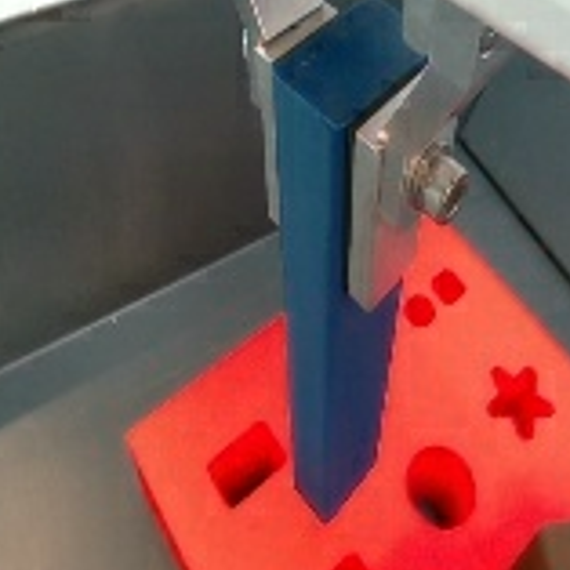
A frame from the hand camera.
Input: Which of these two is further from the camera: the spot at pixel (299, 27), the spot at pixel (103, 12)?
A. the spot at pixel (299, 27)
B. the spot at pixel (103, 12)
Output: B
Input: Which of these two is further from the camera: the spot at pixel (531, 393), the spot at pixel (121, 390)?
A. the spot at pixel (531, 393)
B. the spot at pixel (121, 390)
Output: B
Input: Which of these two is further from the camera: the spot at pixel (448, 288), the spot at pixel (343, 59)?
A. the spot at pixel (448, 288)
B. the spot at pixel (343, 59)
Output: A
